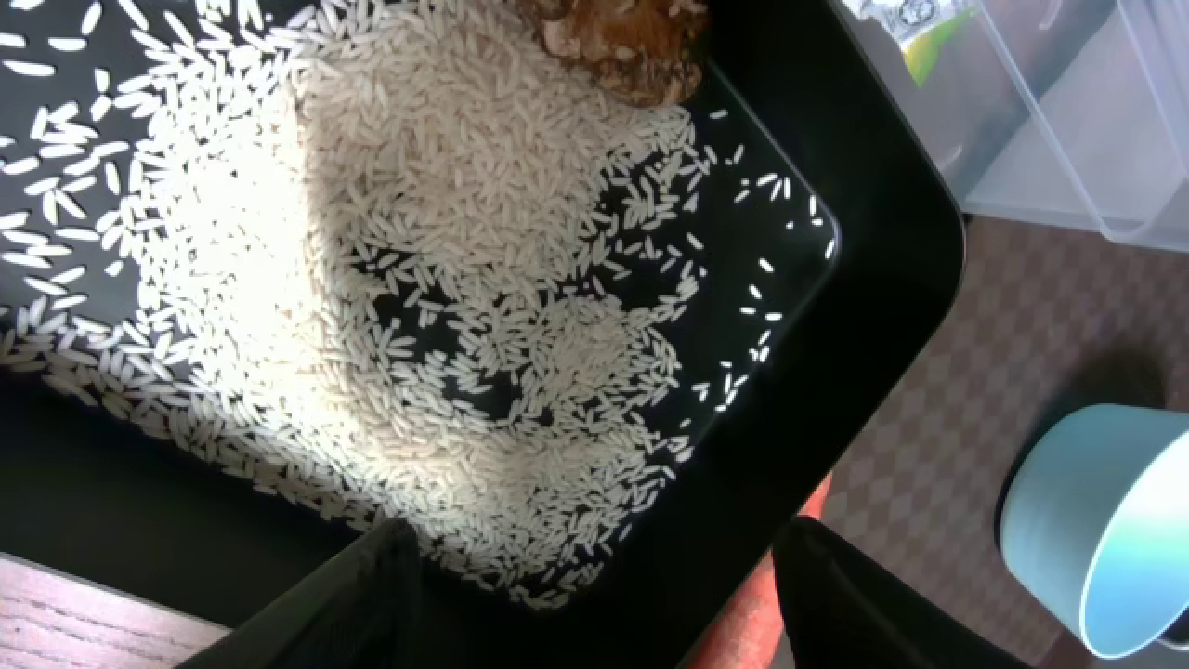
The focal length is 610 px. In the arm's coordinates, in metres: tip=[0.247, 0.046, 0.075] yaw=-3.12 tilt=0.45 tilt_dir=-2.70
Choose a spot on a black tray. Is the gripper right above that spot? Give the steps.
Black tray: pixel (121, 513)
Spot straight below the gripper: (475, 381)
Offset right in the picture: about -0.078 m
Offset up in the picture: about -0.011 m
Picture right, in the arm's axes = (cos(yaw), sin(yaw)) = (cos(-3.12), sin(-3.12)) = (-1.000, -0.022)
Picture up, in the arm's axes = (-sin(yaw), cos(yaw)) = (0.022, -1.000)
Move = offset right * picture right + offset up * picture up = -0.078 * (-1.000, -0.022) + (-0.011) * (0.022, -1.000) = (0.078, 0.013) m
Target = tip + move = (0.247, 0.046) + (0.078, 0.013) = (0.325, 0.059) m
Length of the move = sqrt(0.078^2 + 0.013^2) = 0.079 m
Lined up (within 0.02 m)? 0.079 >= 0.02, so no
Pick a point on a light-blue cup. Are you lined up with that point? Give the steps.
Light-blue cup: pixel (1097, 502)
Spot straight below the gripper: (475, 381)
Offset right in the picture: about 0.242 m
Offset up in the picture: about -0.072 m
Picture right, in the arm's axes = (cos(yaw), sin(yaw)) = (cos(-3.12), sin(-3.12)) = (-1.000, -0.022)
Picture up, in the arm's axes = (-sin(yaw), cos(yaw)) = (0.022, -1.000)
Move = offset right * picture right + offset up * picture up = 0.242 * (-1.000, -0.022) + (-0.072) * (0.022, -1.000) = (-0.244, 0.067) m
Target = tip + move = (0.247, 0.046) + (-0.244, 0.067) = (0.003, 0.113) m
Length of the move = sqrt((-0.244)^2 + 0.067^2) = 0.253 m
Lined up (within 0.02 m)? 0.253 >= 0.02, so no
